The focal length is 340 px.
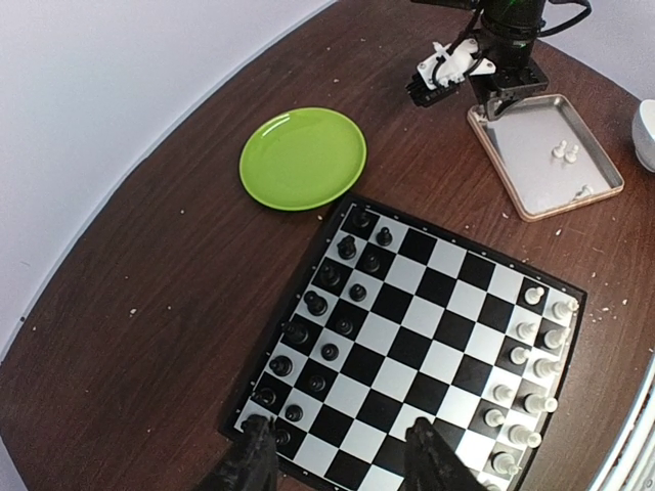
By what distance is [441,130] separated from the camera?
402 mm

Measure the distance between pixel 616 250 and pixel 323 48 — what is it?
1.678 feet

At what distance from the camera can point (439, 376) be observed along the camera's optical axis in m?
0.29

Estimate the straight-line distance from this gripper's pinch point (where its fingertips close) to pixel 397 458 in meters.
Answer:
0.22

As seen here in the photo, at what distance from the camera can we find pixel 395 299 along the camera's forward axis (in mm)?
318

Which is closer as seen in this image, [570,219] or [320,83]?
[570,219]

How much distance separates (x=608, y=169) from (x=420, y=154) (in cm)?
26.7

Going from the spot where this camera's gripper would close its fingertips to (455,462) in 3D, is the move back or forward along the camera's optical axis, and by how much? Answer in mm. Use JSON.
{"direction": "back", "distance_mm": 27}

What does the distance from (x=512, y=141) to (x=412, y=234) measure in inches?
7.74

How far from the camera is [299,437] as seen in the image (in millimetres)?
282

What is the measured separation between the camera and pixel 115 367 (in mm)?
340

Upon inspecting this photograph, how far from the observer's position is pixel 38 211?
36.1cm

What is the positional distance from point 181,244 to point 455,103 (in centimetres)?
39.7

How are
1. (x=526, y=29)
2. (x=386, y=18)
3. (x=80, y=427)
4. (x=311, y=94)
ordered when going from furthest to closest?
(x=386, y=18), (x=311, y=94), (x=80, y=427), (x=526, y=29)

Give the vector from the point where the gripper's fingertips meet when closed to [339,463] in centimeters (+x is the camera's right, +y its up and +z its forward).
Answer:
(0.1, -13.2, 17.6)

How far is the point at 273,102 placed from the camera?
0.45m

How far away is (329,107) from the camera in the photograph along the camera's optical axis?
43.6cm

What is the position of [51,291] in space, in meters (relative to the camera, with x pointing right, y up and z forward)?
(-0.426, -0.052, 0.393)

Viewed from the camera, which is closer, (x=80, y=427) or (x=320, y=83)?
(x=80, y=427)

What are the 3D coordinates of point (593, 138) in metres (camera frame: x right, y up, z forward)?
(0.348, 0.160, 0.362)

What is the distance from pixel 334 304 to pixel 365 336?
4.2 cm

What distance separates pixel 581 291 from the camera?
11.60 inches

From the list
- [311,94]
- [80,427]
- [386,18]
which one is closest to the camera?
[80,427]

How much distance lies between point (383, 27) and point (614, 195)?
0.45 metres

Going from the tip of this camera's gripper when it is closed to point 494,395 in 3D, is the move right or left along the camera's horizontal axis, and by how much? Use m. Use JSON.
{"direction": "right", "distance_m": 0.141}

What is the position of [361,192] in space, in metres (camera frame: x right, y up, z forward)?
(0.028, 0.071, 0.381)

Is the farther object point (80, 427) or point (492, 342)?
point (80, 427)
